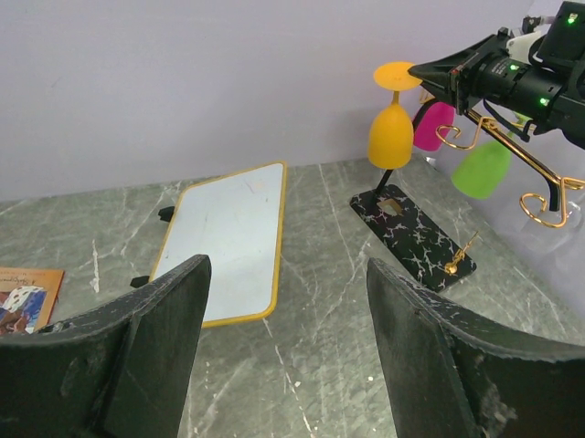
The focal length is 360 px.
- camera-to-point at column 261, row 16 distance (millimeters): 552
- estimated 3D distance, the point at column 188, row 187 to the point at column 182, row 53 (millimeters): 261
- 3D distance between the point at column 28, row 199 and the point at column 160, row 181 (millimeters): 222
